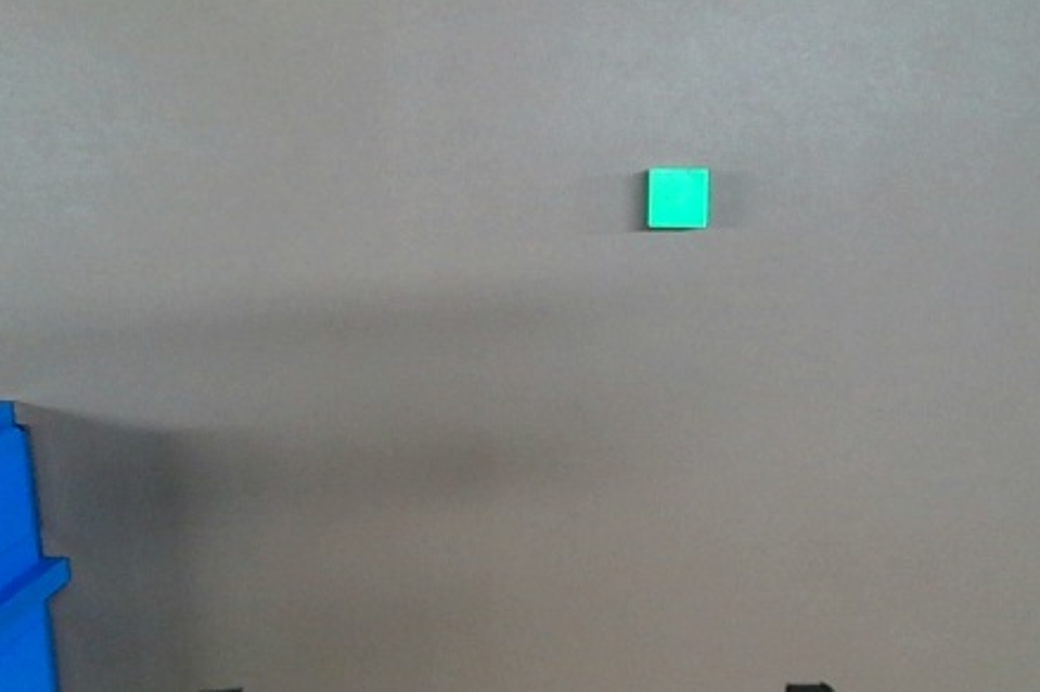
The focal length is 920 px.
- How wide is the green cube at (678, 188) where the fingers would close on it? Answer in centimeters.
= 3.6
